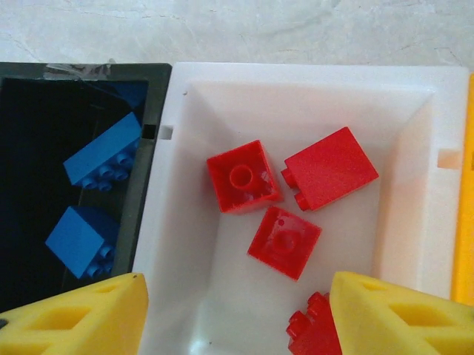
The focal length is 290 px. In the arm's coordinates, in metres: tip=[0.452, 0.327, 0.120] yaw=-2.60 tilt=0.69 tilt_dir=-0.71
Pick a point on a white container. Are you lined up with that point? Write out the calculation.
White container: at (219, 302)
Where the gripper would land if it went straight down: (270, 266)
Gap right in the image: about -0.040 m
Gap up in the image: about -0.028 m
Image right, in the arm's axes = (cos(yaw), sin(yaw)) = (cos(-2.60), sin(-2.60)) = (-0.857, -0.516)
Image up, in the arm's axes = (-sin(yaw), cos(yaw)) = (0.516, -0.857)
Move = gap right * image right + gap up * image up = -0.040 * (-0.857, -0.516) + (-0.028) * (0.516, -0.857) = (0.020, 0.045) m
Goal = tip + move = (0.452, 0.327) + (0.020, 0.045) = (0.472, 0.372) m
Distance to move = sqrt(0.020^2 + 0.045^2) = 0.049 m
Lined up (within 0.02 m)? 0.049 >= 0.02, so no
